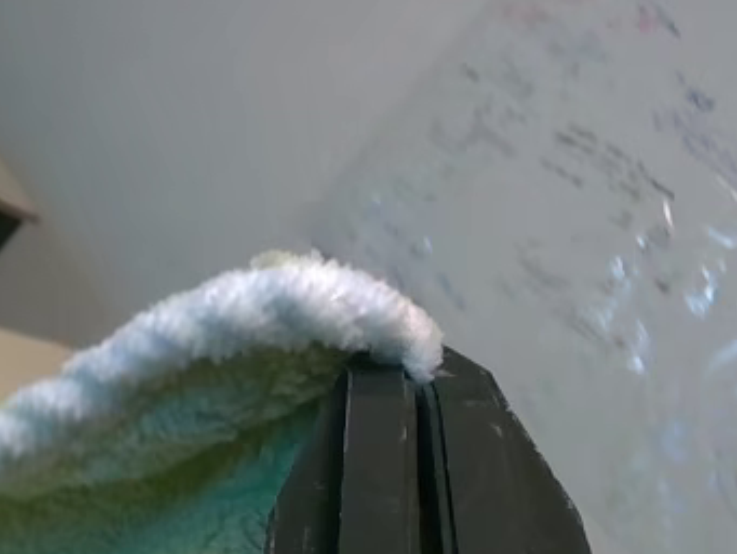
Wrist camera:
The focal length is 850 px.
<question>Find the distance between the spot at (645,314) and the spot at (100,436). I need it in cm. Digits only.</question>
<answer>134.1</answer>
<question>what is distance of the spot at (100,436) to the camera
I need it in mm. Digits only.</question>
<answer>116</answer>
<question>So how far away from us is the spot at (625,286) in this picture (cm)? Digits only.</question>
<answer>138.8</answer>
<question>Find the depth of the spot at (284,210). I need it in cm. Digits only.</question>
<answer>161.8</answer>
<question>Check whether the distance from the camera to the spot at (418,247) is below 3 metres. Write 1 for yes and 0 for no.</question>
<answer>1</answer>
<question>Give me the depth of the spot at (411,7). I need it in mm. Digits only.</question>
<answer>1600</answer>
